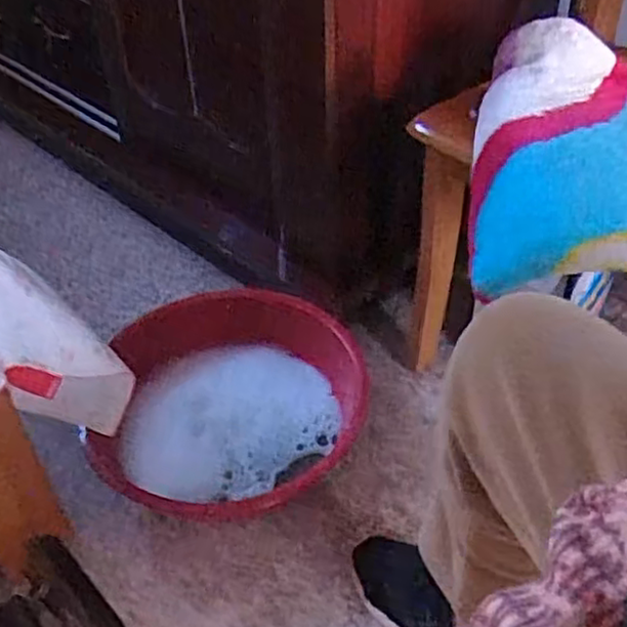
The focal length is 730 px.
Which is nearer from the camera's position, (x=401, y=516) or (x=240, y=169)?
(x=401, y=516)

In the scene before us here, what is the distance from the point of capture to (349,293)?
1278 mm

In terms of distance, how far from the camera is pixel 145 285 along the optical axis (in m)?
1.426

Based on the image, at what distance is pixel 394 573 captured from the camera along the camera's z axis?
2.842 ft

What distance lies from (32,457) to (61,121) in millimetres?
1069

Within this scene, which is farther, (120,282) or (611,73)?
(120,282)

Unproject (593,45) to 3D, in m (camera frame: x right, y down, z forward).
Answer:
(0.331, -0.316, 0.847)

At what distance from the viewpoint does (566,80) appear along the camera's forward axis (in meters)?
0.822

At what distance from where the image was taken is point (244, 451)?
106.3 centimetres

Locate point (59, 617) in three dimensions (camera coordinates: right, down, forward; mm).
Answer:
(-184, 221, 535)

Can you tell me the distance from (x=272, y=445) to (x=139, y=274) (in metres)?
0.543

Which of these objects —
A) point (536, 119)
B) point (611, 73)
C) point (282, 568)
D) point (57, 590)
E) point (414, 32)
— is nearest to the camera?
point (57, 590)

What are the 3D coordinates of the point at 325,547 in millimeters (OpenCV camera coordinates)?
(16, 315, 984)

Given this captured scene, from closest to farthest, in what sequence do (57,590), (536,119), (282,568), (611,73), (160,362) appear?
(57,590)
(536,119)
(611,73)
(282,568)
(160,362)

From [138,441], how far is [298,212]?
0.435 meters

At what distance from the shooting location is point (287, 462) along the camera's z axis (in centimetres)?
103.9

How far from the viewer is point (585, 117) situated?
79.9 centimetres

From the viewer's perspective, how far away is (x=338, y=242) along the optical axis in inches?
48.25

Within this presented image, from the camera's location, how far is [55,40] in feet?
6.014

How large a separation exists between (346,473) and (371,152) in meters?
0.482

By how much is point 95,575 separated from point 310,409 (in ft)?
1.220

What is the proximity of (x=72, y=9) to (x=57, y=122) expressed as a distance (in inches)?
10.20
